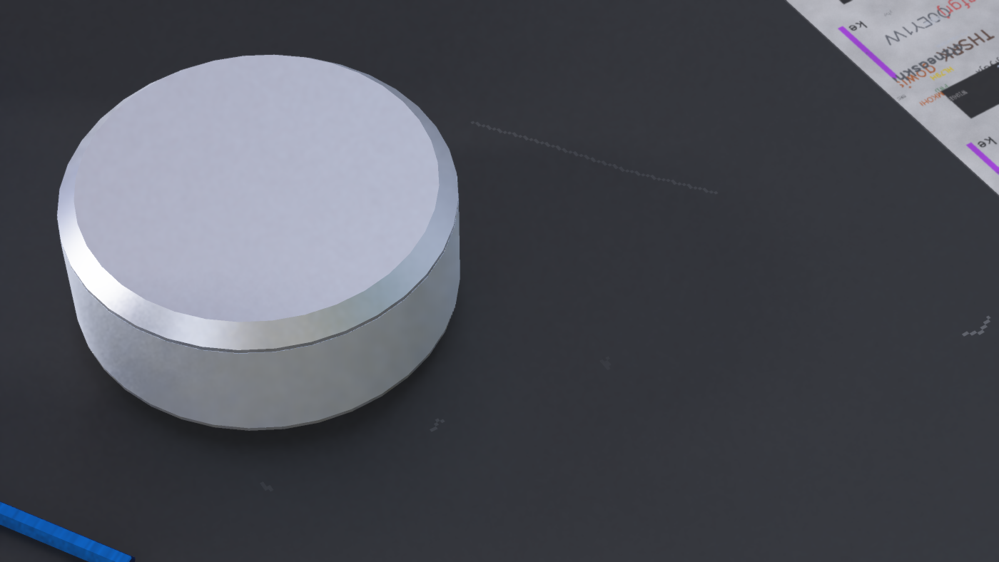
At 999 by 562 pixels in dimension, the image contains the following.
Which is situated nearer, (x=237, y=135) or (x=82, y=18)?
(x=237, y=135)

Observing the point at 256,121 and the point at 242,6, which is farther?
the point at 242,6

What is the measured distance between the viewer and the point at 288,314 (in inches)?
17.94

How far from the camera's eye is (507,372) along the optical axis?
19.32 inches

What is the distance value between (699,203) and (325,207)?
0.096m

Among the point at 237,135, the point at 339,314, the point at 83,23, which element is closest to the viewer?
the point at 339,314

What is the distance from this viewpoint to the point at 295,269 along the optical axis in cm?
46.3

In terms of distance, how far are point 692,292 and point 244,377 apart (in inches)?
4.18

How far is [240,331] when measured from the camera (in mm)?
454

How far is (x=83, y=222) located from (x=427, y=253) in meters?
0.072

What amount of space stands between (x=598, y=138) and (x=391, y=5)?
0.223 ft

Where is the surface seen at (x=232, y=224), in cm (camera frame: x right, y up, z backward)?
(-5.5, 1.2, -47.1)

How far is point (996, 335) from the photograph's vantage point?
0.498m

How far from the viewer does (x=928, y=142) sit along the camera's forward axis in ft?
1.758

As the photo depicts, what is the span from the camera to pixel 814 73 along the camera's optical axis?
551mm

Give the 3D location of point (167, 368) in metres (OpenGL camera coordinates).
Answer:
(-0.068, -0.018, -0.465)

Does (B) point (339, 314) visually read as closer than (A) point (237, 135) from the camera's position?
Yes

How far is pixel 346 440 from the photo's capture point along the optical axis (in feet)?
1.571

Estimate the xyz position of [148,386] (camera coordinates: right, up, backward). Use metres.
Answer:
(-0.073, -0.022, -0.474)

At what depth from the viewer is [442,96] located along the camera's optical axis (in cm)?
54.5

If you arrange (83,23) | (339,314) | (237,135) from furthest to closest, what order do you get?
(83,23), (237,135), (339,314)

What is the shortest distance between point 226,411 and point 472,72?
122 millimetres

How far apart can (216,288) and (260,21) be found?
0.121 metres
